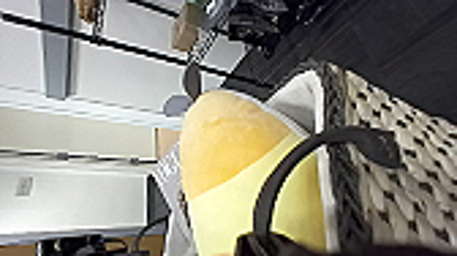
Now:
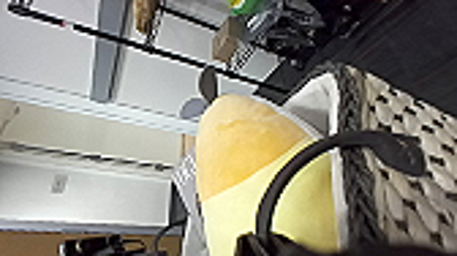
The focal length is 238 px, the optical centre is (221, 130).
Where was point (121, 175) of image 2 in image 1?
[92, 173]
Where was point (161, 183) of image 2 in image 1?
[137, 178]
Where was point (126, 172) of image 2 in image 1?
[97, 169]
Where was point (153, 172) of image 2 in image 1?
[128, 168]
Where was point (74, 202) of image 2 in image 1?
[43, 206]
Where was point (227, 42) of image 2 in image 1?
[186, 29]
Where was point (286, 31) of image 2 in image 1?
[251, 17]
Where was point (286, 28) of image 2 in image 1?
[252, 15]
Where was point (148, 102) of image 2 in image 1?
[112, 96]
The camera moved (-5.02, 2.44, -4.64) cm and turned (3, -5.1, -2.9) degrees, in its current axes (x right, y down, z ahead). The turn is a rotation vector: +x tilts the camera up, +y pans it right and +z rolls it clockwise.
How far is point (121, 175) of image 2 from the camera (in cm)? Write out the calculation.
Same point in image 1: (92, 173)
Lens distortion: small
Without the rotation = (92, 173) rotated by (-3, 5.1, 2.9) degrees = (115, 178)
Shift in x = 115 − 121 = -6 px, too small to triangulate
Depth by eye ≈ 287.6 cm
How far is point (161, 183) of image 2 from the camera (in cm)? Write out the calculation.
Same point in image 1: (137, 178)
Lens distortion: small
Without the rotation = (137, 178) rotated by (-3, 5.1, 2.9) degrees = (157, 186)
Shift in x = 157 − 161 = -4 px, too small to triangulate
Depth by eye ≈ 302.4 cm
